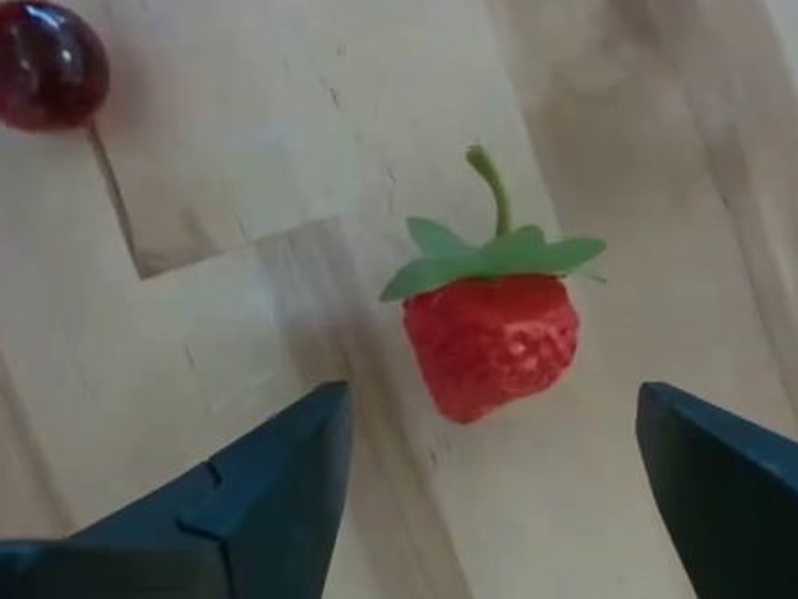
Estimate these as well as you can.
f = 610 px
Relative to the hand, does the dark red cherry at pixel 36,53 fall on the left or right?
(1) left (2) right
1

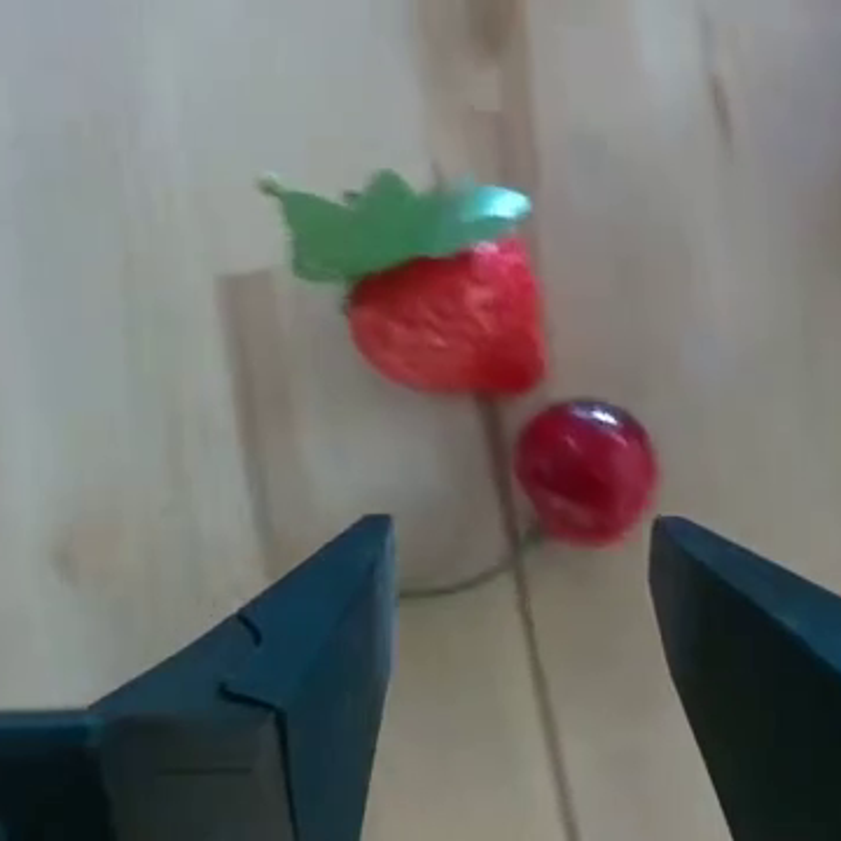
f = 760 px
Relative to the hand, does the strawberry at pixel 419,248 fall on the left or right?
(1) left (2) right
1

